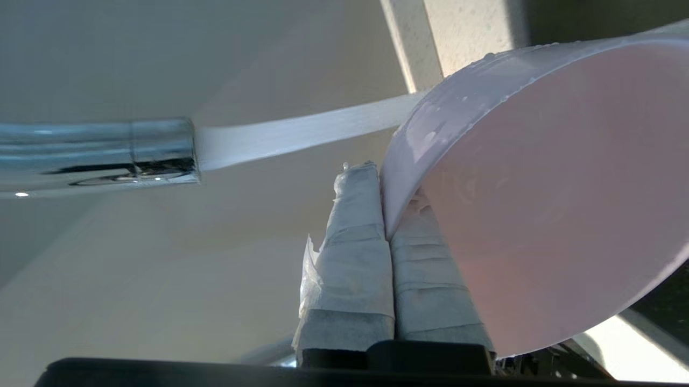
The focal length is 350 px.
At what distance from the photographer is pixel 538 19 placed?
0.947ft

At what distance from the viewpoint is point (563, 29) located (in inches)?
11.65

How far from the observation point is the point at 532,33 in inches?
11.52

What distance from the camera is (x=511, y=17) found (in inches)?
11.21

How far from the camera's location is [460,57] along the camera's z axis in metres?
0.372
